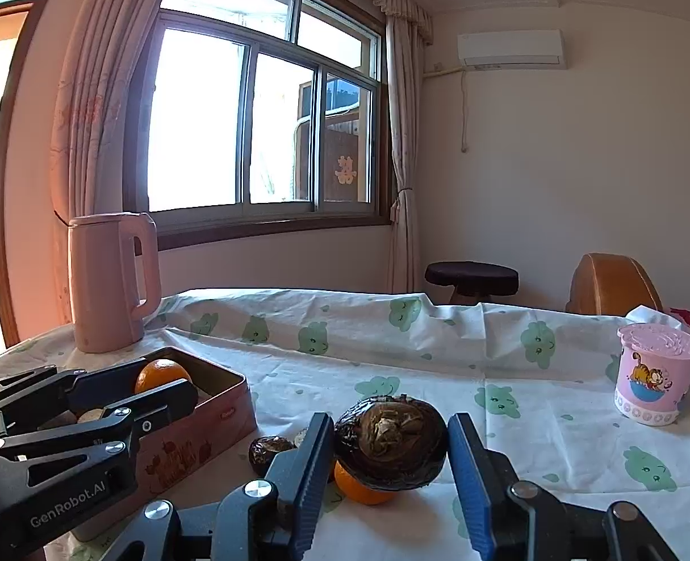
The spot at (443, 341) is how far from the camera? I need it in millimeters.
395 mm

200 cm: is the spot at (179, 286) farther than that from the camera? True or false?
False

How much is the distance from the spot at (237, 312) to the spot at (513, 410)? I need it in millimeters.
398 mm

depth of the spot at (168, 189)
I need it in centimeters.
131.2 cm

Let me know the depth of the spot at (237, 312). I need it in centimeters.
50.8 cm

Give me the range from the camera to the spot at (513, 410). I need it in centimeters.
28.7 cm

